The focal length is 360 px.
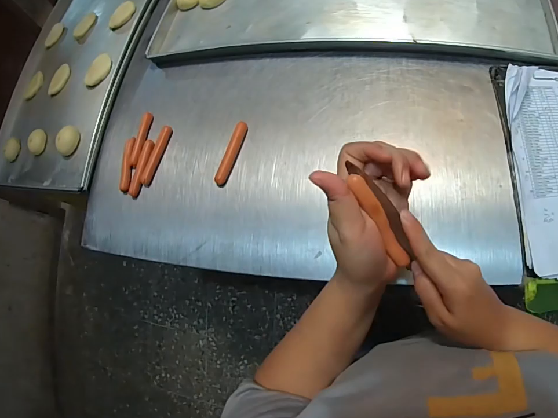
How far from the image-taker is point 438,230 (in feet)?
1.312

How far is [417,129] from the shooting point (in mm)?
435

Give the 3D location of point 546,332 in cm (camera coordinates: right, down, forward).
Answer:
(24.7, 12.7, 25.7)

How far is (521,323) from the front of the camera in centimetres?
25.9

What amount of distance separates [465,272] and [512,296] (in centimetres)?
17.2

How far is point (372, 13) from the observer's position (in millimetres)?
497

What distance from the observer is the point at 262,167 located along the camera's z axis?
486mm

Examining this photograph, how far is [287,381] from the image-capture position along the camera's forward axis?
317mm

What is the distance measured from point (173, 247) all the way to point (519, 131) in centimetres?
50.6

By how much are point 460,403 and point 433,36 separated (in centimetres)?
48.9

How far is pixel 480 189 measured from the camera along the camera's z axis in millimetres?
392

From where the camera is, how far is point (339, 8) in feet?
1.694

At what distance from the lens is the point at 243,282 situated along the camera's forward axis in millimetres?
1448

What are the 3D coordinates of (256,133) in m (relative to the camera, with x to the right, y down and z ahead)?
(-0.034, -0.105, 0.503)

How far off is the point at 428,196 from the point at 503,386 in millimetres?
262

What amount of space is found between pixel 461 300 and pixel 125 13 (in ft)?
2.721

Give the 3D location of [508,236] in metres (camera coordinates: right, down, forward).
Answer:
(0.275, 0.037, 0.368)

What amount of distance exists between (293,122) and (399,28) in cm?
22.2
